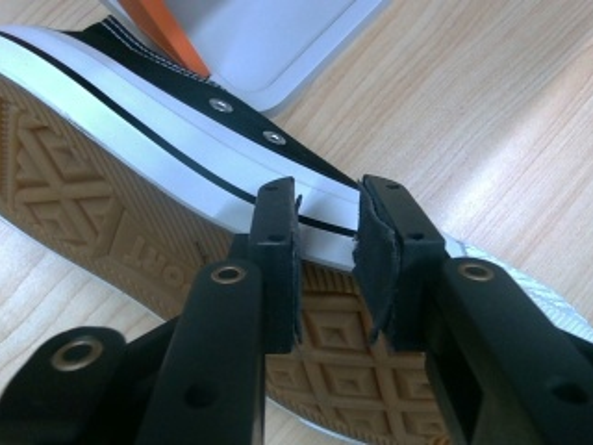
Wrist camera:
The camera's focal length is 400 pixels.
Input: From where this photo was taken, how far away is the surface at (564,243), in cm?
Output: 19.1 cm
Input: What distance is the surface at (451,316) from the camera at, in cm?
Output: 7.1 cm
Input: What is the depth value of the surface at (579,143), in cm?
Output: 19.8 cm
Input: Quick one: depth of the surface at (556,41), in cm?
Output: 20.3 cm
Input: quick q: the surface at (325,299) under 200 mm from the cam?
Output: yes
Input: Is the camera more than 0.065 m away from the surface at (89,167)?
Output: yes
